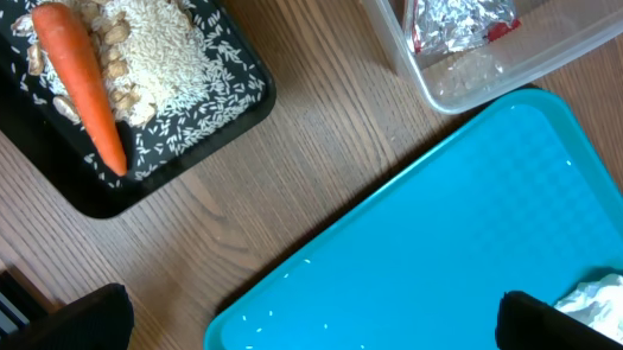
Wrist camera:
The spot at (x=459, y=148) lies at roughly 34.5 cm from the camera.
The range from the camera to the spot at (x=91, y=107) is 28.7 cm.
The estimated distance from the spot at (x=146, y=157) to the spot at (x=91, y=107) is 6.0 cm.
The z-distance from the camera to the spot at (x=139, y=271) is 36.9 cm.
The vector from the spot at (x=264, y=260) to the spot at (x=139, y=271) has a length of 11.9 cm.
From where the picture was taken, the spot at (x=146, y=157) is about 33.1 cm away.
In this image, the depth of the spot at (x=322, y=125) is roughly 33.3 cm.
The spot at (x=449, y=285) has a depth from the camera of 39.1 cm.
